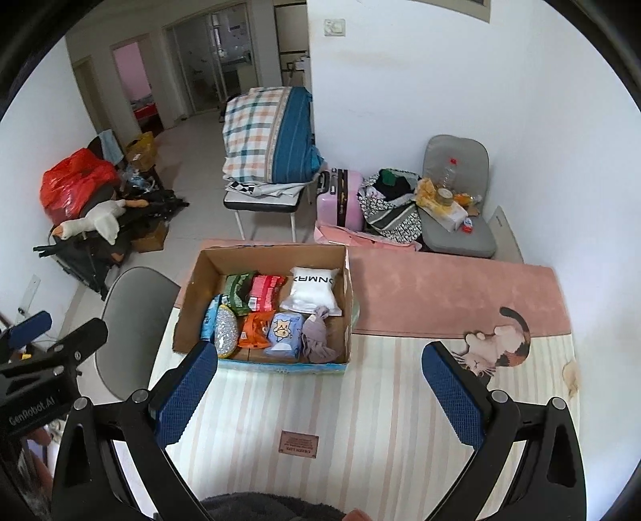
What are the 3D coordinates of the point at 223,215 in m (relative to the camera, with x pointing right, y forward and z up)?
(-0.725, 1.778, 0.442)

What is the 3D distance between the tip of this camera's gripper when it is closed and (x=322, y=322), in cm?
35.8

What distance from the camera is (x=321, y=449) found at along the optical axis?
0.387 metres

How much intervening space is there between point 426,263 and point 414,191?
2.333ft

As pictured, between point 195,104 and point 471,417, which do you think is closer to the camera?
point 471,417

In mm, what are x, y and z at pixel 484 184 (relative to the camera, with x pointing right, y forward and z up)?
(901, 1051, 474)

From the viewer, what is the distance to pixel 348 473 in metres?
0.355

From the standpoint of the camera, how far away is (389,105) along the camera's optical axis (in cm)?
92.7

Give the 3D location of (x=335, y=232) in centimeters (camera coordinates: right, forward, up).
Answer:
(8.3, 117.3, 19.3)

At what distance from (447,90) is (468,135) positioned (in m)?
0.265

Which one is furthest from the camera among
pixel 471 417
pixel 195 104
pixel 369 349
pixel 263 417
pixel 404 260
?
pixel 195 104

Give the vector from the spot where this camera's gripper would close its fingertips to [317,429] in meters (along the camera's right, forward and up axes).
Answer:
(-0.001, 0.281, -0.268)

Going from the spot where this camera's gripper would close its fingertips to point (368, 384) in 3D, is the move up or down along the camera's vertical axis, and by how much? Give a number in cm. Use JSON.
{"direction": "down", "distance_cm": 19.0}

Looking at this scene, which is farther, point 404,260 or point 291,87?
point 291,87

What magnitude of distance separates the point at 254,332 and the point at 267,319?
0.045 m

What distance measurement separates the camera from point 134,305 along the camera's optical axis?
0.504 meters

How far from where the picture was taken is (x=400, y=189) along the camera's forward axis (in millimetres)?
1188

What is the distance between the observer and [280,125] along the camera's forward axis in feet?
3.512

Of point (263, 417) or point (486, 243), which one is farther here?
point (486, 243)

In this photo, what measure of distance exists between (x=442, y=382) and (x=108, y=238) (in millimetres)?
1772

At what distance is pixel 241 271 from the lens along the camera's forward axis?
0.597 meters

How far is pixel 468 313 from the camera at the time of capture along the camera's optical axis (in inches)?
20.69

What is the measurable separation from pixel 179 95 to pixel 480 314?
477.4 centimetres

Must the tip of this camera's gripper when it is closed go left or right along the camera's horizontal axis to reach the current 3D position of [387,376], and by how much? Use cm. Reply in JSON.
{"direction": "right", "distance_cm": 14.2}

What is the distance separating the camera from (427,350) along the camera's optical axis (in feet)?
0.348

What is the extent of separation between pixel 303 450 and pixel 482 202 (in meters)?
1.400

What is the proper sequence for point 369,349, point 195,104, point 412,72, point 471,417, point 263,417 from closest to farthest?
point 471,417, point 263,417, point 369,349, point 412,72, point 195,104
